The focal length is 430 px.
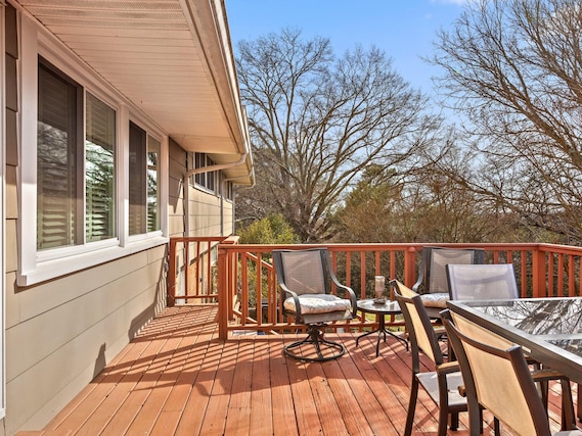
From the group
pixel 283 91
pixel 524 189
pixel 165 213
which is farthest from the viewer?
pixel 283 91

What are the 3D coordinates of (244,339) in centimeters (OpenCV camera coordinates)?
(-46, 122, 434)

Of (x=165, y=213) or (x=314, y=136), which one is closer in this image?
(x=165, y=213)

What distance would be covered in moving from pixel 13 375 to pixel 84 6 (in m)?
1.97

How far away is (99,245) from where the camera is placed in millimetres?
3452

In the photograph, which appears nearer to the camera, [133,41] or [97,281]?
[133,41]

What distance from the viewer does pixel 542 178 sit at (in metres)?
7.05

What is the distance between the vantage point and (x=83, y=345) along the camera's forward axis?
125 inches

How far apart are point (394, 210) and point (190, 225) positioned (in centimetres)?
544

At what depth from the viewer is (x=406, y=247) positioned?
4580 mm

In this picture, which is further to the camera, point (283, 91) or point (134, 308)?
point (283, 91)

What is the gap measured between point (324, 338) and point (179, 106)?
272cm

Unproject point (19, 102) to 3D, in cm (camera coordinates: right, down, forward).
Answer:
(-146, -62, 235)

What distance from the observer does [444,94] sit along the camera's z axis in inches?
303

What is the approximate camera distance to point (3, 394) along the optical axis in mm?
2206

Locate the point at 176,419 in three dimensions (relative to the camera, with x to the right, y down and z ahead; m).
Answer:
(-0.71, 1.26, 2.70)

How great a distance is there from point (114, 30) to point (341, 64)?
1432 cm

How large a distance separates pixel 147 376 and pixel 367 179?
1148cm

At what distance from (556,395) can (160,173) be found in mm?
4606

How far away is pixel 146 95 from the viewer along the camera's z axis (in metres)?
3.86

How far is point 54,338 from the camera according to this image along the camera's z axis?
2728 millimetres

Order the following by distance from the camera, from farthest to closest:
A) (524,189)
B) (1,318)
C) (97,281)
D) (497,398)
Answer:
(524,189), (97,281), (1,318), (497,398)

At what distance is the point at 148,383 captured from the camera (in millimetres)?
3282
